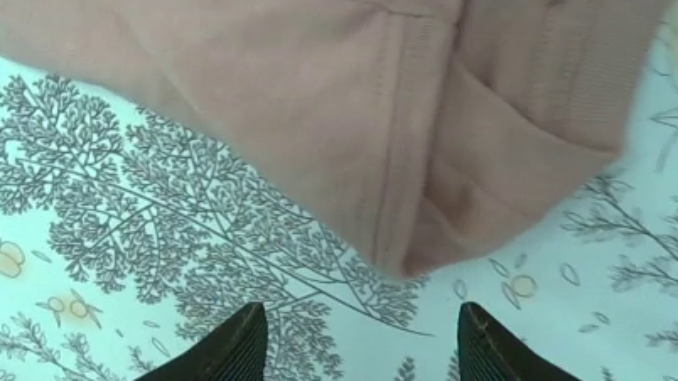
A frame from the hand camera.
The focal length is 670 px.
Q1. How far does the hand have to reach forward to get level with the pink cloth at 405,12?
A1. About 7.6 centimeters.

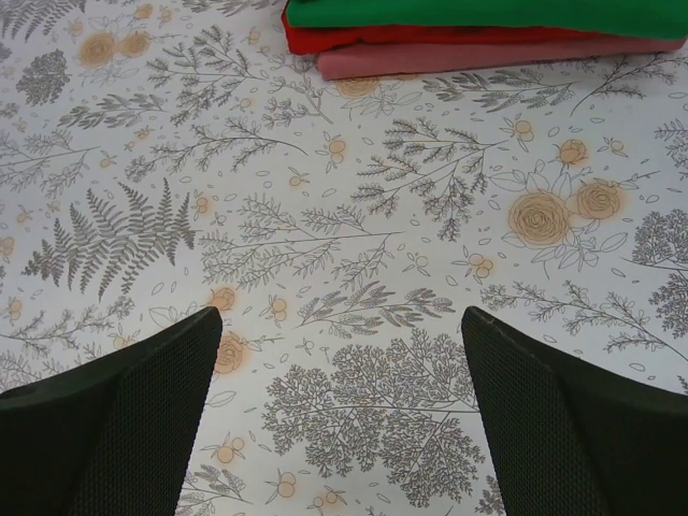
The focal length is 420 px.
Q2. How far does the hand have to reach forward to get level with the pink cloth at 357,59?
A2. About 24.7 centimeters.

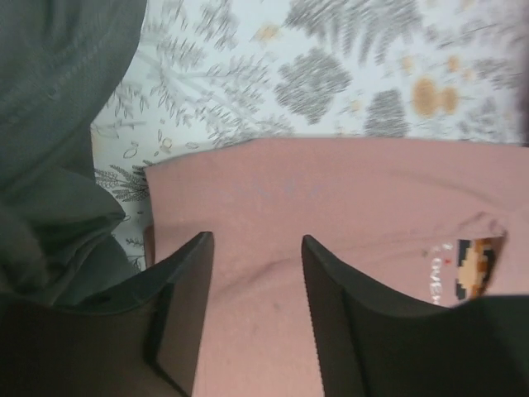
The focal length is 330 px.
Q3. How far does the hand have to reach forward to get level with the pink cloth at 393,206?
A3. About 11.5 centimeters.

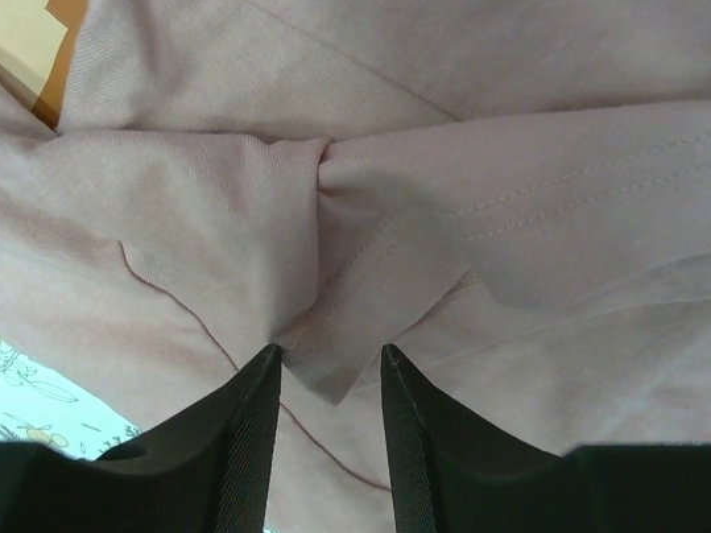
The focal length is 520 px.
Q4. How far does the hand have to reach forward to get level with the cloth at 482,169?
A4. About 1.0 centimeters.

